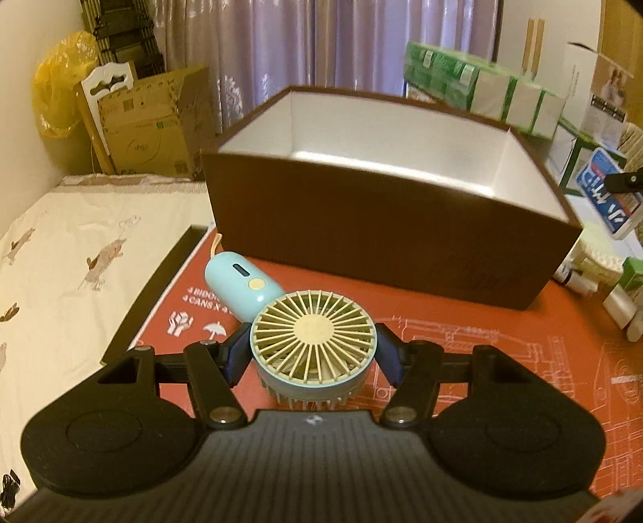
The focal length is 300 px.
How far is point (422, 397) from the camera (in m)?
0.067
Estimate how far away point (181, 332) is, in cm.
24.3
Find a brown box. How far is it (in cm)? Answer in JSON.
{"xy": [394, 191], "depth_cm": 21.4}
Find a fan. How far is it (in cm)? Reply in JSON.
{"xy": [313, 342], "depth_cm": 13.0}
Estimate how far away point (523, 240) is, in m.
0.205
